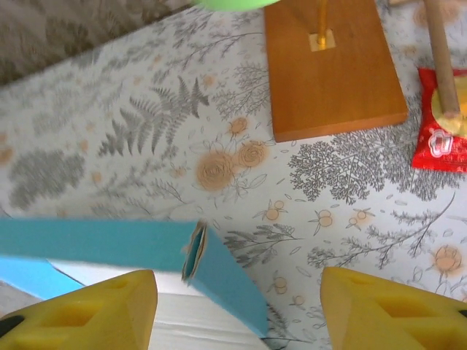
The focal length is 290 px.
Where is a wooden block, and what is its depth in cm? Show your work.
Position in the image: (328, 65)
Edges: (269, 72), (390, 55)
Size in pixels = √((390 − 269)² + (72 − 55)²) = 122 px
Actual size ≈ 11.8 cm
Depth = focal length × actual size ÷ size in pixels = 290 × 11.8 ÷ 122 = 28.0 cm
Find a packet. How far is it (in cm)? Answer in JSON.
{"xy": [441, 120], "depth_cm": 23.6}
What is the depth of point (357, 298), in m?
0.07
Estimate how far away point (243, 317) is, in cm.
17.4
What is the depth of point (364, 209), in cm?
24.5
